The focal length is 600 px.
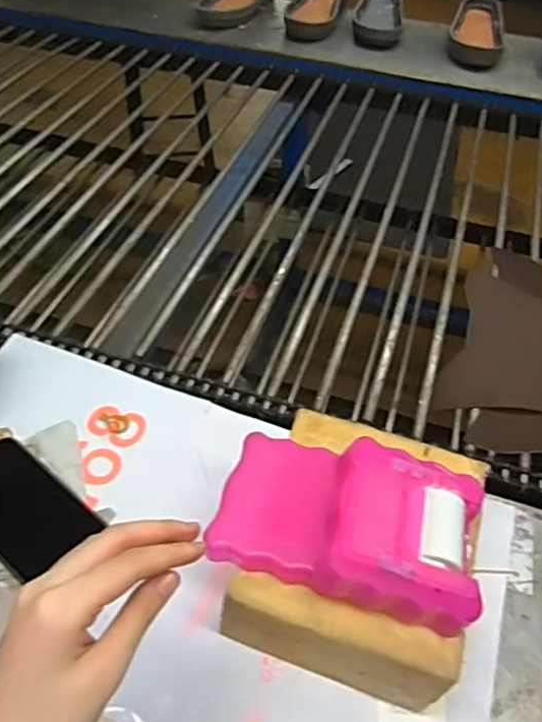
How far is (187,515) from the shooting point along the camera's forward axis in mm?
591

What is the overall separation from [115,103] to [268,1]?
48.6cm

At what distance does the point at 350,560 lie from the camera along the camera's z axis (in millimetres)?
409

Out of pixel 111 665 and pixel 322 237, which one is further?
pixel 322 237

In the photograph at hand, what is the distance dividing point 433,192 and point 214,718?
0.770 metres

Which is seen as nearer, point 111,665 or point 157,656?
point 111,665

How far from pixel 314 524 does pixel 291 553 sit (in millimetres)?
27

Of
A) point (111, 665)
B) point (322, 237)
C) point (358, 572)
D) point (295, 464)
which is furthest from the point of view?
point (322, 237)

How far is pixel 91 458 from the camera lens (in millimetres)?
624

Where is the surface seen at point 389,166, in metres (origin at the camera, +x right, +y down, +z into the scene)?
(0.202, -0.332, 0.982)

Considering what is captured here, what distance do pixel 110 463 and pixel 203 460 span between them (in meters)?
0.094

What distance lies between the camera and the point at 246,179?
103.5 cm

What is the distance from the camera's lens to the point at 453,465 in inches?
19.90

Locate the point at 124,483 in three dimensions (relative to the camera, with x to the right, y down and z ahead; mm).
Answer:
(-144, 118, 610)

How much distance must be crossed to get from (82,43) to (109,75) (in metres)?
0.117

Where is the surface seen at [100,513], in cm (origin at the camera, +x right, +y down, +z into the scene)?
(-15.9, 14.0, 58.5)

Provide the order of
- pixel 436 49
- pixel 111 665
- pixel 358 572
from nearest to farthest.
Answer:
pixel 111 665, pixel 358 572, pixel 436 49

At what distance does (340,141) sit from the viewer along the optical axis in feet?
3.374

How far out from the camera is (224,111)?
115.2 cm

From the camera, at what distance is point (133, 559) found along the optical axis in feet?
1.054

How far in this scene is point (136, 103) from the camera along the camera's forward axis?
119.2 centimetres

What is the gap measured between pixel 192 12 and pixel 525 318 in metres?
0.980
